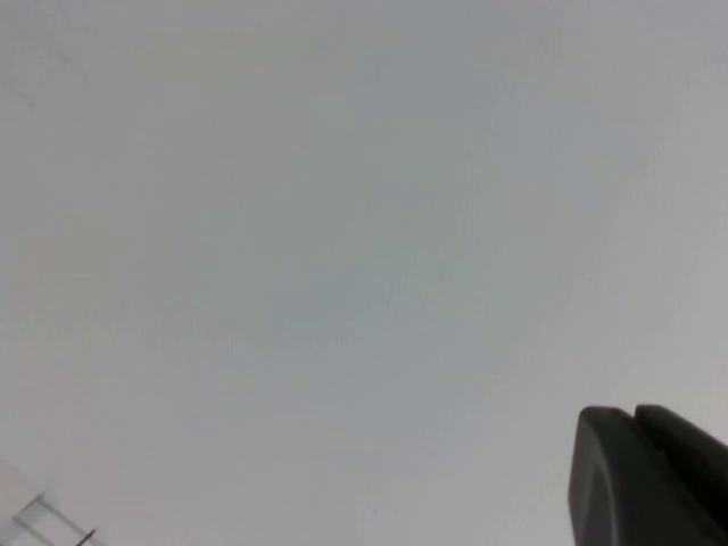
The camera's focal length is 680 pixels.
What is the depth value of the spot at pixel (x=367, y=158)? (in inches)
~14.9 inches
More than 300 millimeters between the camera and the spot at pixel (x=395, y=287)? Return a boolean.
true
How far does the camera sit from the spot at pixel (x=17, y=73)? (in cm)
~40.8 centimeters
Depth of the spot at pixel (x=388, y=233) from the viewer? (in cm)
~38.7 centimeters
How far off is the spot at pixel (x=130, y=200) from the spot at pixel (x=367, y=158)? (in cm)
~14.8 centimeters
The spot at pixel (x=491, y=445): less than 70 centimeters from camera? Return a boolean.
true
